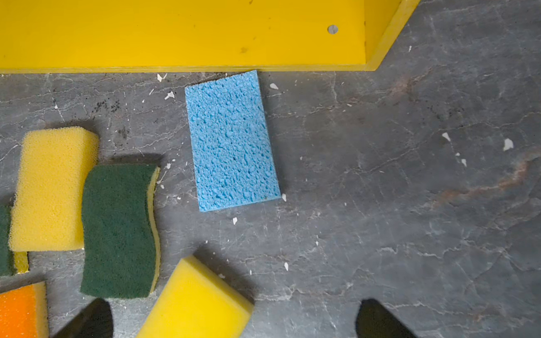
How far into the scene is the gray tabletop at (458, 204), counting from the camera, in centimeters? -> 26.1 cm
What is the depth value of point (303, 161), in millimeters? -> 272 mm
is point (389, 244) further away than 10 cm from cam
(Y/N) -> Y
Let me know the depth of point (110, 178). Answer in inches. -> 9.8 in
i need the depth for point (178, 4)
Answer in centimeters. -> 29.1 cm
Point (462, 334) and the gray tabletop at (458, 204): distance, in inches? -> 3.7 in
